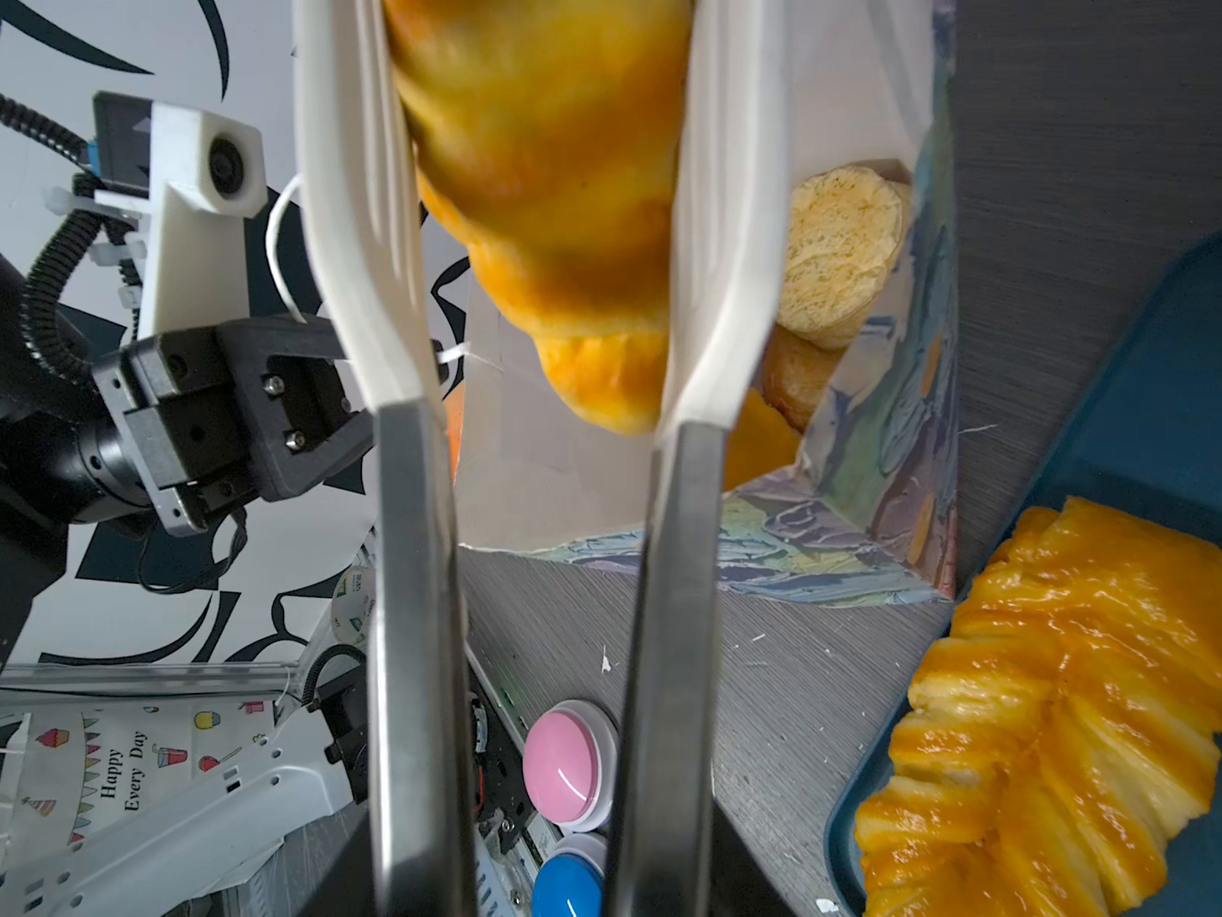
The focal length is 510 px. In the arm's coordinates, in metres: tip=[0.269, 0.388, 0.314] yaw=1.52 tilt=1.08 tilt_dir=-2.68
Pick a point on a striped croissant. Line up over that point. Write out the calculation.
Striped croissant: at (1054, 753)
Where the gripper would land: (879, 716)
Gap right in the image ≈ 0.069 m
Gap up in the image ≈ -0.012 m
Image right, in the arm's axes = (cos(yaw), sin(yaw)) = (cos(1.52), sin(1.52)) = (0.051, 0.999)
Image up, in the arm's axes = (-sin(yaw), cos(yaw)) = (-0.999, 0.051)
Move = gap right * image right + gap up * image up = 0.069 * (0.051, 0.999) + (-0.012) * (-0.999, 0.051) = (0.016, 0.068) m
Goal = tip + move = (0.269, 0.388) + (0.016, 0.068) = (0.285, 0.456) m
Length of the move = sqrt(0.016^2 + 0.068^2) = 0.070 m
Lined up already (within 0.02 m)? 0.070 >= 0.02, so no
